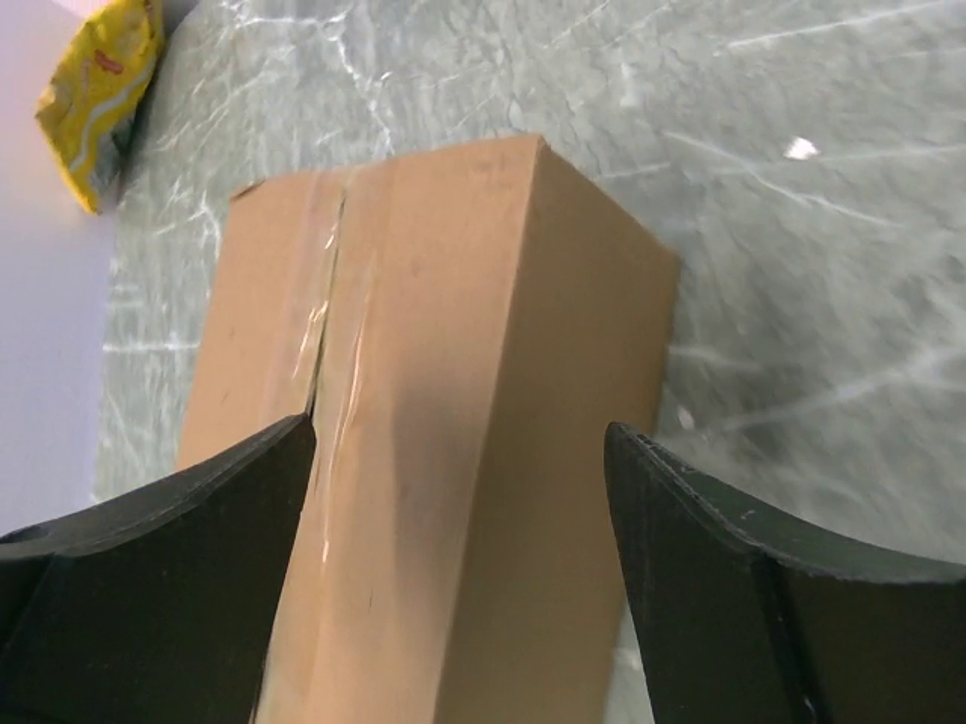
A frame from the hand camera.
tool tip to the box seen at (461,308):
3.6 centimetres.
